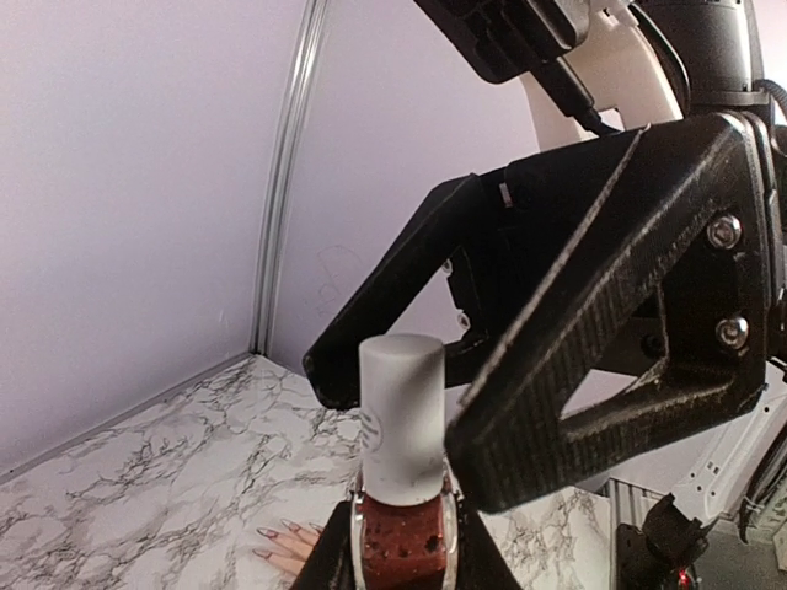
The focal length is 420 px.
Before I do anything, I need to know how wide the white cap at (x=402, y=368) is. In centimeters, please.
1.5 cm

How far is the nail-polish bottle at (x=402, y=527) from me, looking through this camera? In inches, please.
2.8 in

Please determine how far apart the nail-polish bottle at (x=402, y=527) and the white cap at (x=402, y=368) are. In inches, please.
1.3 in

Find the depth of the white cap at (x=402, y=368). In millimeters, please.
69 mm

